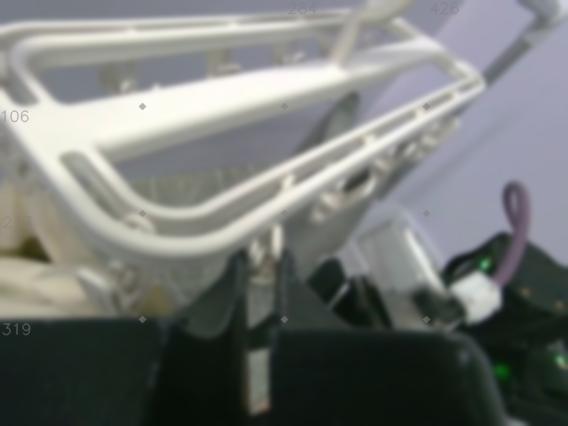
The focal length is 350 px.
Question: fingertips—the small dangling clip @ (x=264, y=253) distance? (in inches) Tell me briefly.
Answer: Around 0.6 inches to the small dangling clip @ (x=264, y=253).

